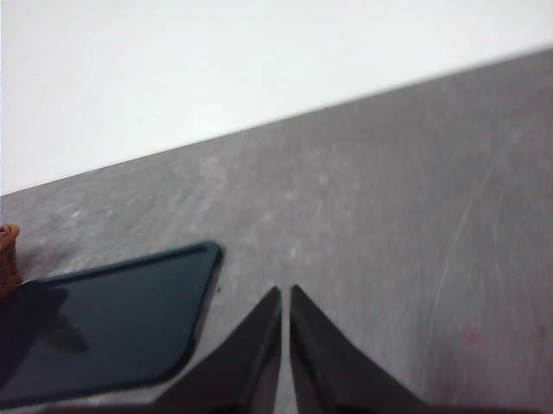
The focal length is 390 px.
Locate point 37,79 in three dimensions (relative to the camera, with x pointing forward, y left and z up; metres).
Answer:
(0.711, 0.447, 0.230)

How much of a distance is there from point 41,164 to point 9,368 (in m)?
0.573

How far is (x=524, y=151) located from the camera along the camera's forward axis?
38.0cm

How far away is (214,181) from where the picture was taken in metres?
0.562

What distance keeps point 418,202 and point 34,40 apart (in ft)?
2.294

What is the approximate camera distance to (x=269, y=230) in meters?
0.406

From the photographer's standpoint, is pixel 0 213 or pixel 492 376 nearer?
pixel 492 376

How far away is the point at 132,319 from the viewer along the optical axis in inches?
13.69

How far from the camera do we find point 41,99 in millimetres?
731

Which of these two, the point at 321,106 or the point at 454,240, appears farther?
the point at 321,106

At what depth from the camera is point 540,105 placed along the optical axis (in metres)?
0.449

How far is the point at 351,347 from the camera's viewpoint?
3.34 inches

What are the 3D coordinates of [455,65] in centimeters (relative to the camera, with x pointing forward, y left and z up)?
(64.1, -28.2, 23.1)

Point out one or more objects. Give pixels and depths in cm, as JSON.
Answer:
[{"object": "tray", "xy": [104, 320], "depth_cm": 36.0}]

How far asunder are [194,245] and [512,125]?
0.370 meters

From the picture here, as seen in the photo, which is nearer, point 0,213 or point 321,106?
point 321,106

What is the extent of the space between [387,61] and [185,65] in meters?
0.344

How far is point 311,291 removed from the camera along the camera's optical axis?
0.310 metres
